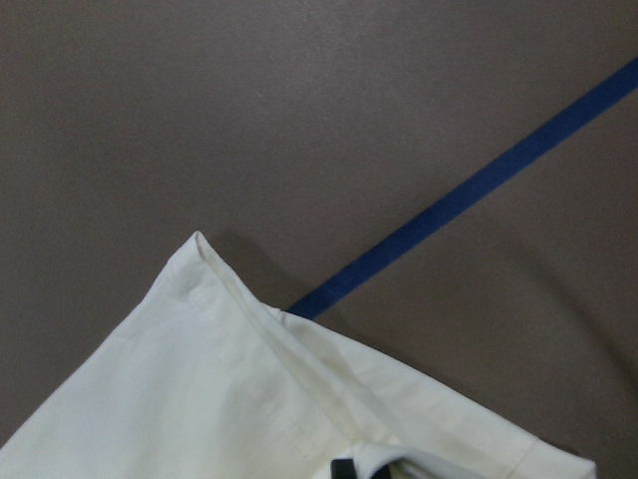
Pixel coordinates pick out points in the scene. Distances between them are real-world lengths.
[request] Give me the direct distance from the point at (227, 150) to the point at (611, 247).
[reply] 0.166 meters.
[request] Compute the norm of the vector from the point at (554, 261) to the point at (418, 346).
[reply] 0.065 meters.
[request] is the camera less than 0.37 meters away from the point at (375, 133)
Yes or no?
[reply] Yes.
[request] How far back from the lens is the point at (418, 346)?
[reply] 0.191 meters.
[request] Depth estimate for the point at (462, 259), please.
[reply] 0.191 meters.
[request] Estimate the distance between the camera and the point at (554, 261).
[reply] 0.186 meters.
[request] What's the z-distance of the point at (227, 150) from the camera?
[reply] 0.210 meters.
[request] Say the depth of the point at (482, 144).
[reply] 0.193 meters.
